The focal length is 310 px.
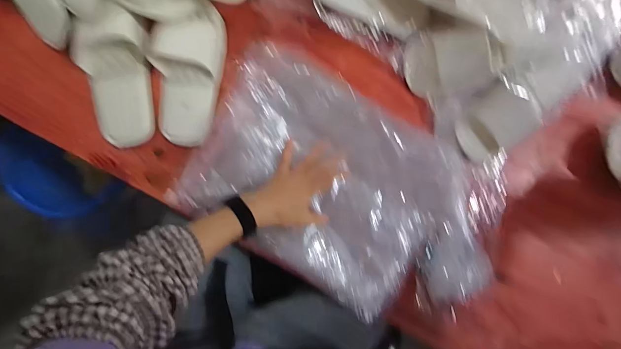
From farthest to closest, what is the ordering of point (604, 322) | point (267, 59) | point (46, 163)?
point (46, 163) > point (604, 322) > point (267, 59)

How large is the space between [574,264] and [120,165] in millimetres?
773

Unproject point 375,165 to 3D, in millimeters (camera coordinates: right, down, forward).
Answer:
(106, -14, 507)

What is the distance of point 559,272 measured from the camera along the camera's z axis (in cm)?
53.0

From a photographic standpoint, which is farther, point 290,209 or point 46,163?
point 46,163

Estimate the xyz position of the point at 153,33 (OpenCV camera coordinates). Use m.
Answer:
(-0.251, -0.224, 0.499)

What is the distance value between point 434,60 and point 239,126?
0.327m

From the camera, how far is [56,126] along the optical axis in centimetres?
52.2

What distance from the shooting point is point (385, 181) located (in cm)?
50.9

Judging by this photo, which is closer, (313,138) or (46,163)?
(313,138)

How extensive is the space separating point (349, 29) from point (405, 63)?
0.356 ft

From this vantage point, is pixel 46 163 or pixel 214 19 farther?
pixel 46 163

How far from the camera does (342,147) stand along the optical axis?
509 mm

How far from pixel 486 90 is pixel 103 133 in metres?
0.618

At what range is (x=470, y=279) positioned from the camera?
0.486 meters

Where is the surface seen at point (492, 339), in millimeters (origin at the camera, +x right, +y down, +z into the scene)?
(306, 278, 526)

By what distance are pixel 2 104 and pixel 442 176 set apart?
726 millimetres

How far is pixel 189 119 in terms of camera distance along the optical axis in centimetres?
52.6

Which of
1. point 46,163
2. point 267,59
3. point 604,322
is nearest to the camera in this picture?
point 267,59

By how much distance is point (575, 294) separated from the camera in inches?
20.82

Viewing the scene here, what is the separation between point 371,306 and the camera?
1.621ft

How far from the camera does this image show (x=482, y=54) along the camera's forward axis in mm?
459

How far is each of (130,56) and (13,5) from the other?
0.738 feet
